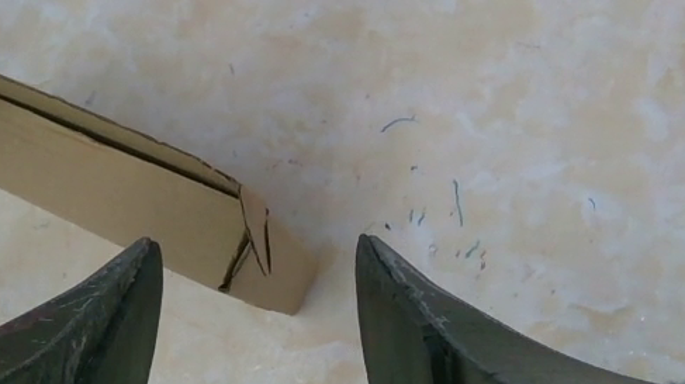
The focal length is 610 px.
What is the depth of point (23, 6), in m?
0.411
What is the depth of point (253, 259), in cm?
19.8
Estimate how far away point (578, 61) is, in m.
0.331
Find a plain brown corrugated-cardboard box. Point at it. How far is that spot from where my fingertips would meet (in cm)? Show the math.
Where the fingertips would meet: at (258, 251), depth ≈ 14.9 cm
Plain brown corrugated-cardboard box: at (97, 173), depth ≈ 20.9 cm
Ahead = object depth − fingertip depth = 20.9 − 14.9 = 6.0 cm
Right of the fingertips ≈ -5.7 cm
Down from the fingertips ≈ -1.8 cm
Straight-line distance = √(ahead² + right² + down²) = √(6.0² + (-5.7)² + (-1.8)²) = 8.5 cm
